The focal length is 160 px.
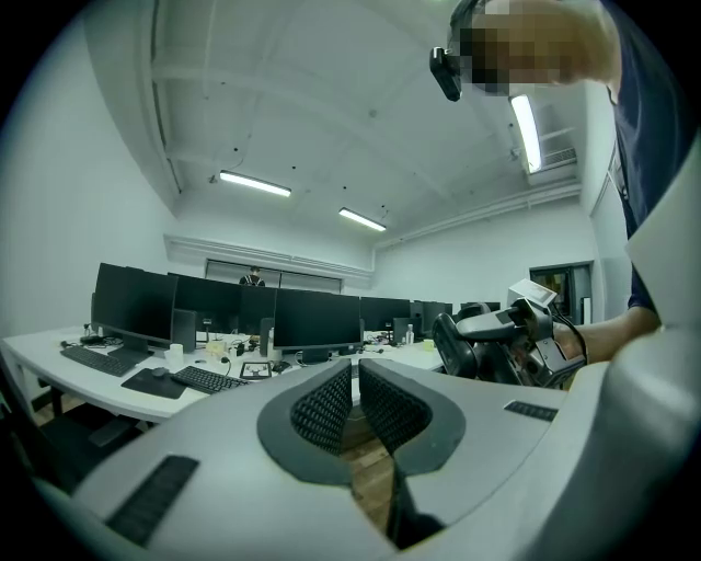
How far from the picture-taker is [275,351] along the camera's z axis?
0.88m

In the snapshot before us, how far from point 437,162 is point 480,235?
1.69 metres

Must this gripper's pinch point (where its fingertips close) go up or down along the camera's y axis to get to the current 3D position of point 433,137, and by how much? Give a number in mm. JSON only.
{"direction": "up", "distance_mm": 2161}

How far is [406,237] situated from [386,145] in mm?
2462

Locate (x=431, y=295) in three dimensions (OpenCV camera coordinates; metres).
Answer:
(1.831, 0.370, 3.575)

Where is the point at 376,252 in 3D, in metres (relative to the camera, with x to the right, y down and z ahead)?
(0.797, -0.855, 5.206)

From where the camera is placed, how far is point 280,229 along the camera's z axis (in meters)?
3.71

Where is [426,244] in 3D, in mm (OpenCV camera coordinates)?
(1865, -853, 3845)

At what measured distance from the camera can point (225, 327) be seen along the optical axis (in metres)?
1.06

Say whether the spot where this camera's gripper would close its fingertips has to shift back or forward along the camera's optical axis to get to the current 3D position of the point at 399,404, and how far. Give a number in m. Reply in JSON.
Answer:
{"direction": "back", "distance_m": 0.043}

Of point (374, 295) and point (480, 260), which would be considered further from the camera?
point (374, 295)

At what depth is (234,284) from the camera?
3.751ft

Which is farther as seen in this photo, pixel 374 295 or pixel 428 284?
pixel 374 295

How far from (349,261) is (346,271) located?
31.5 cm

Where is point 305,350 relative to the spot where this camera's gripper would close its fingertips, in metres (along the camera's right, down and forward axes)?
(-0.286, 0.374, 0.822)

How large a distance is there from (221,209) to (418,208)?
15.064 feet

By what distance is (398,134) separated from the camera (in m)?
1.90

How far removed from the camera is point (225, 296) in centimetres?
106.6

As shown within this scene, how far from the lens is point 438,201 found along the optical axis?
3362 mm

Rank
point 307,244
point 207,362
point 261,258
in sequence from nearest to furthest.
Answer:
point 207,362 < point 261,258 < point 307,244

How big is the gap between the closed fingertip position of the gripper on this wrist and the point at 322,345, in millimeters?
881

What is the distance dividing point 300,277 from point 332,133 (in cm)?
335.0

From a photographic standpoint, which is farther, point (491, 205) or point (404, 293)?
point (404, 293)

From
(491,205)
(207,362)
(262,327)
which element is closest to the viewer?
(207,362)

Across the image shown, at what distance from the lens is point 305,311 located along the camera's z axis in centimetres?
90.6

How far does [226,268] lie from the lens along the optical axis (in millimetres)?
3303

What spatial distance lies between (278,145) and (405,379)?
128.37 inches
